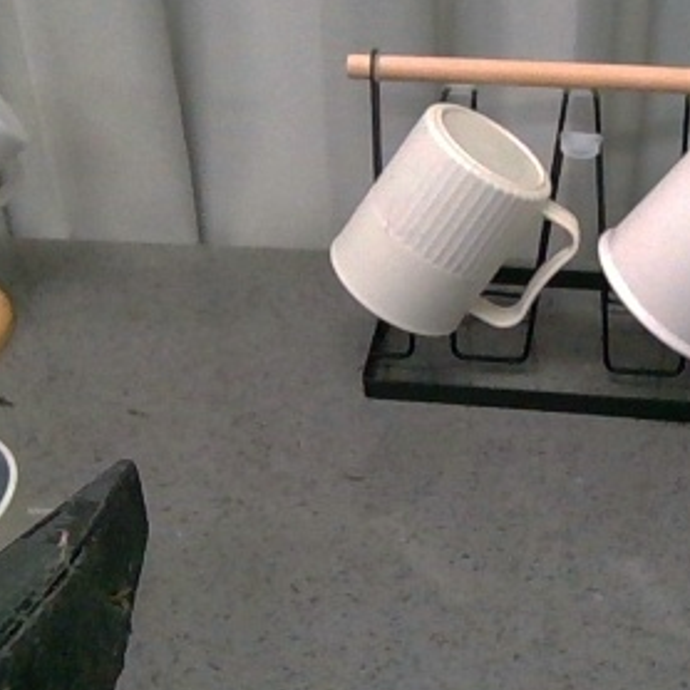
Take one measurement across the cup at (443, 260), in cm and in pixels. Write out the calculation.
Actual size: about 11.4 cm
Edges: (397, 327), (525, 146)
Size in the image = sqrt((525 - 397)^2 + (327 - 146)^2) = 222 px
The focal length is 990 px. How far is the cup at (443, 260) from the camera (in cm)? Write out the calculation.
Depth = focal length * actual size / size in the image = 990 * 11.4 / 222 = 50.8 cm
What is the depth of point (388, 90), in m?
0.56
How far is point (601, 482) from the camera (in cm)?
50.3
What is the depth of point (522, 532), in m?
0.47
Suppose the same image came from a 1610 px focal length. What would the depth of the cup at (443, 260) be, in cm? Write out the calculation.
Depth = focal length * actual size / size in the image = 1610 * 11.4 / 222 = 82.7 cm
